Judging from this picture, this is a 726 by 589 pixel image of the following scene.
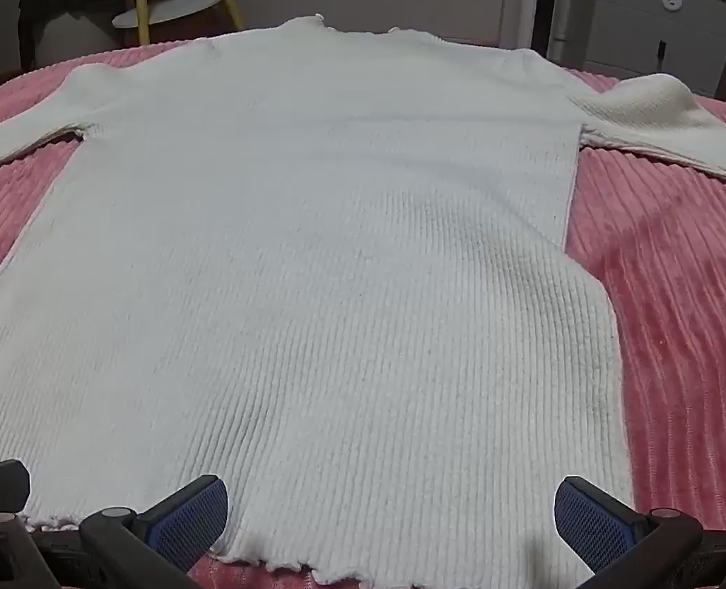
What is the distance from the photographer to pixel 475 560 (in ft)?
0.58

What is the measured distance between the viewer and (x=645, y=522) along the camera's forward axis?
0.09 m

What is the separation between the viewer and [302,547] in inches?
7.14

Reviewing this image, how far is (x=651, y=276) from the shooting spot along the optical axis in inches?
10.63

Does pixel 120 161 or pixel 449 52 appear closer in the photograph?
pixel 120 161

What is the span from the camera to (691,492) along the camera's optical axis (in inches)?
7.30

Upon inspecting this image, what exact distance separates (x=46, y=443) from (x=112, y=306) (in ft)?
0.29

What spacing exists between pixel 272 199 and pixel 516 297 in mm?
163

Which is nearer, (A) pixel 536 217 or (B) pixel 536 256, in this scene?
(B) pixel 536 256

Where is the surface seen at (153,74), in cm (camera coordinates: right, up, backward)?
(-21.3, 22.8, -47.4)

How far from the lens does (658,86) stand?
1.221 ft

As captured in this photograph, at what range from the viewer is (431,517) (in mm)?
189

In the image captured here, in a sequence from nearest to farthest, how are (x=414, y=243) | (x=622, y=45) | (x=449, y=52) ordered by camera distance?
(x=414, y=243), (x=449, y=52), (x=622, y=45)

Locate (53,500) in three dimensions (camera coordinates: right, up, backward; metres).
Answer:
(-0.146, -0.090, -0.200)

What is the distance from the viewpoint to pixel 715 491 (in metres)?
0.18

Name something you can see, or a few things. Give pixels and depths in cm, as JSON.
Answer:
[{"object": "grey cabinet", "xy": [657, 15], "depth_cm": 104.3}]

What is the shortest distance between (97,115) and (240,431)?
361 mm

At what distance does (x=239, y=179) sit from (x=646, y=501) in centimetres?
30.3
